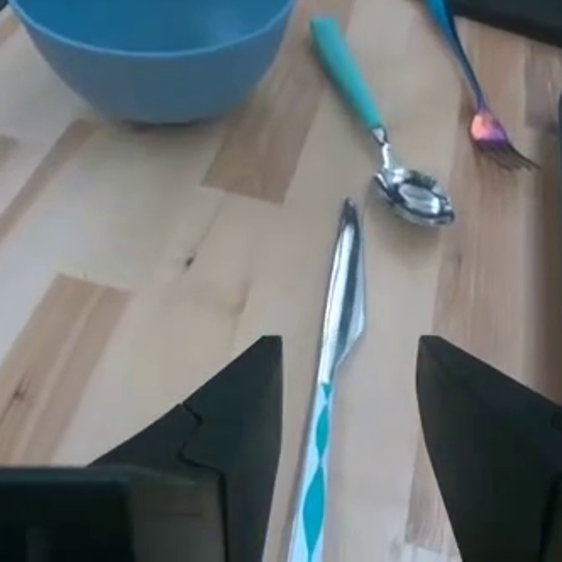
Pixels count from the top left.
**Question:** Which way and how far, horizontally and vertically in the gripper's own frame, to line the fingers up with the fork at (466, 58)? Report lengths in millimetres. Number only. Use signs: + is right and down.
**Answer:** [104, -54]

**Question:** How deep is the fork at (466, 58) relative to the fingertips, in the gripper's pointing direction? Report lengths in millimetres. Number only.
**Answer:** 303

